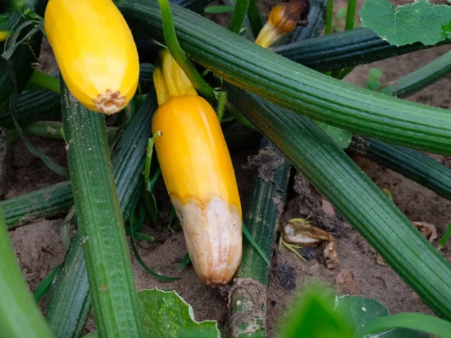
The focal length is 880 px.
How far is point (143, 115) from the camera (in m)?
0.678
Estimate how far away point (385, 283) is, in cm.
67.9
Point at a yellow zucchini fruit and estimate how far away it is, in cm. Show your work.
Position in the image: (198, 174)
Edge pixels: (165, 50), (226, 282)
Apparent size = √((226 - 165)² + (282 - 50)²) = 240 px
Real size ≈ 16.7 cm
Depth = focal length · real size / apparent size = 880 · 16.7 / 240 = 61.2 cm
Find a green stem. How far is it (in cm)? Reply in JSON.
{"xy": [102, 236], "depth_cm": 53.3}
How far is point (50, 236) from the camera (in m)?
0.682
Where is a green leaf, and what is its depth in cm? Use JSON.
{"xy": [368, 314], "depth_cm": 56.1}
